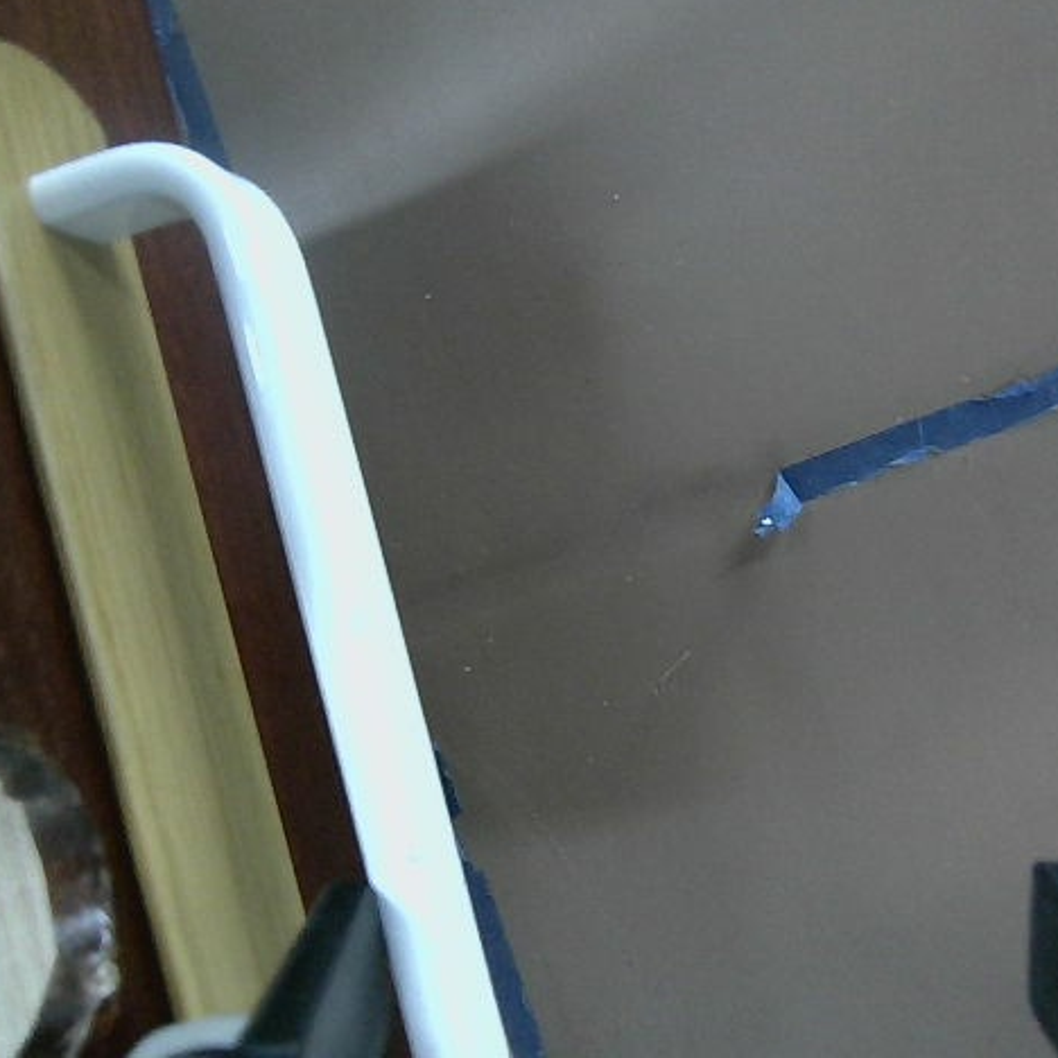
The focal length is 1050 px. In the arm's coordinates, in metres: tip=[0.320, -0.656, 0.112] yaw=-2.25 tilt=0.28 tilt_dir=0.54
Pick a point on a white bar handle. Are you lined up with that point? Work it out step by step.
White bar handle: pixel (116, 193)
Going straight down, the gripper lands at: (789, 746)
Offset right in the image ≈ -0.071 m
Offset up in the image ≈ 0.104 m
Image right, in the arm's axes = (cos(yaw), sin(yaw)) = (cos(-2.25), sin(-2.25)) = (-0.628, -0.778)
Image up, in the arm's axes = (-sin(yaw), cos(yaw)) = (0.778, -0.628)
Move = offset right × image right + offset up × image up = -0.071 × (-0.628, -0.778) + 0.104 × (0.778, -0.628) = (0.126, -0.010) m
New position = tip + move = (0.320, -0.656) + (0.126, -0.010) = (0.446, -0.666) m
Distance to move = √(0.126² + (-0.010)²) = 0.126 m
Lined up (within 0.02 m)? 0.126 ≥ 0.02, so no
